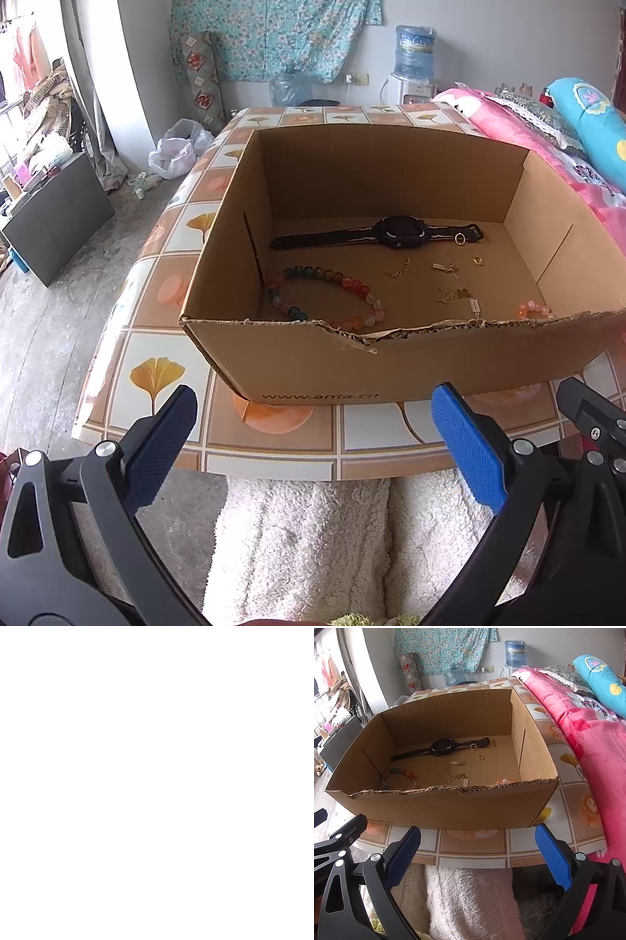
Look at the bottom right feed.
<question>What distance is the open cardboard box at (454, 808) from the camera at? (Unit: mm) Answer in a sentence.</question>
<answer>The camera is separated from the open cardboard box at (454, 808) by 143 millimeters.</answer>
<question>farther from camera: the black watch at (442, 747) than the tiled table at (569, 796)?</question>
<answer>yes</answer>
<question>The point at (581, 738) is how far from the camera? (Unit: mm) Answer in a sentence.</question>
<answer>The depth of the point at (581, 738) is 253 millimeters.</answer>
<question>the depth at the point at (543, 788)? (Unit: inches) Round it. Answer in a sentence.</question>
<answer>The camera sees the point at (543, 788) at a depth of 4 inches.</answer>
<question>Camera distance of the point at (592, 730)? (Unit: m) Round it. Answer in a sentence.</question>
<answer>In this image, the depth of the point at (592, 730) is roughly 0.24 meters.</answer>
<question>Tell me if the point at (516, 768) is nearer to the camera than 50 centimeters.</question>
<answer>yes</answer>
